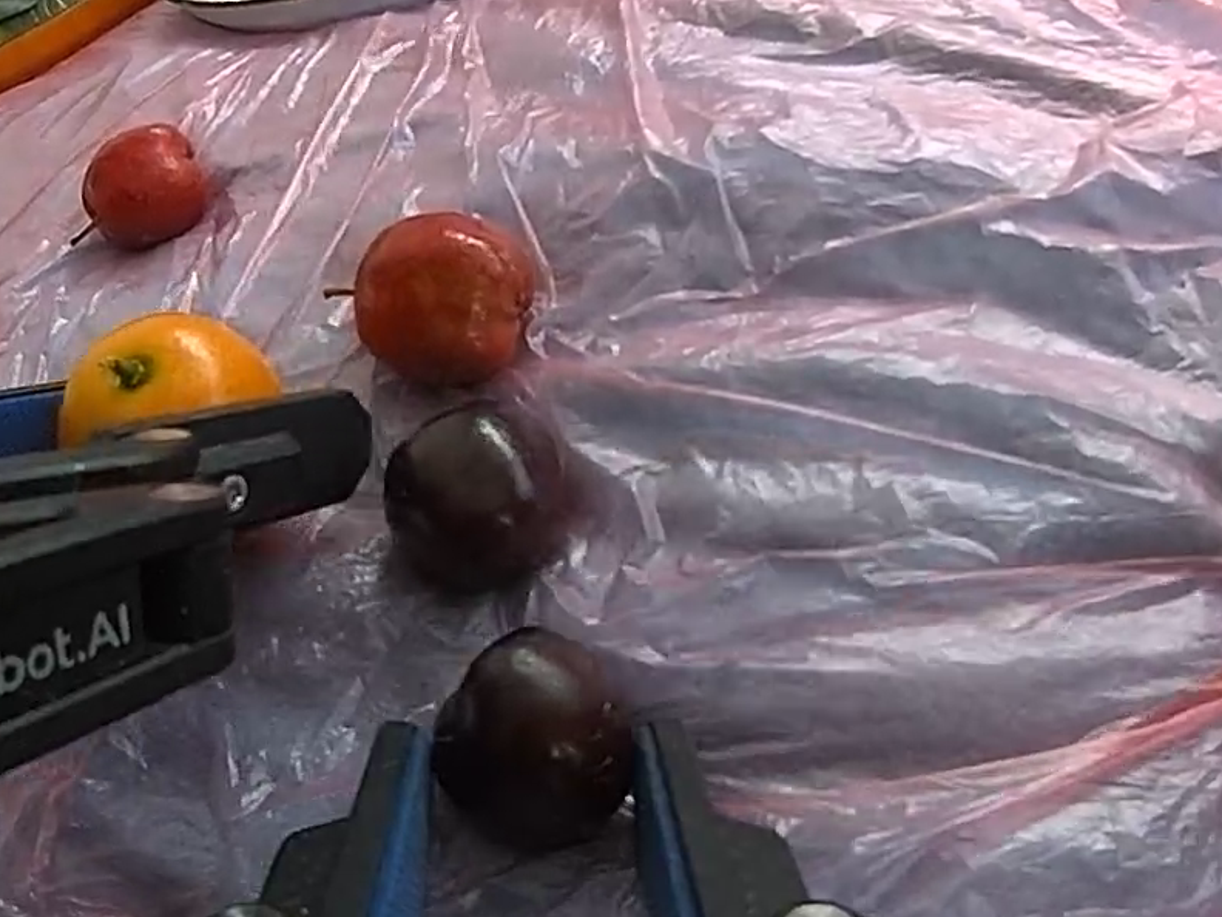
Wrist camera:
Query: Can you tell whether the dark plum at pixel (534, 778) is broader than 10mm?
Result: Yes
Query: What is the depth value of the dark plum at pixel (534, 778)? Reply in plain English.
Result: The scene depth at the dark plum at pixel (534, 778) is 111mm.
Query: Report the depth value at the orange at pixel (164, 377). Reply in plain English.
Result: The estimated depth of the orange at pixel (164, 377) from the camera is 137mm.
